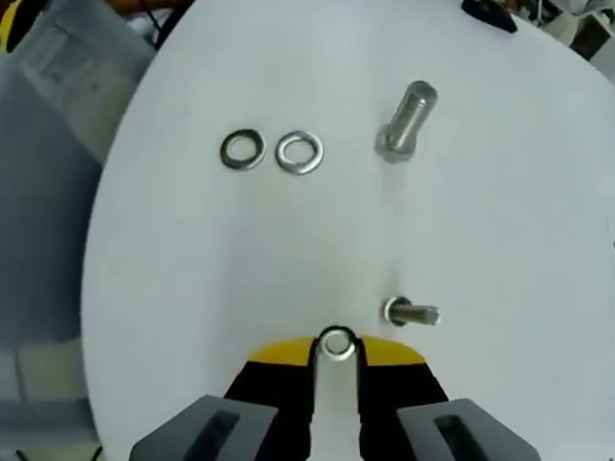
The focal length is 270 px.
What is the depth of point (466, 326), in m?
0.16
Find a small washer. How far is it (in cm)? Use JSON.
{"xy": [292, 167], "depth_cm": 18.6}
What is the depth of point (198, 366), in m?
0.15
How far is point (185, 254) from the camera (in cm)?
16.6
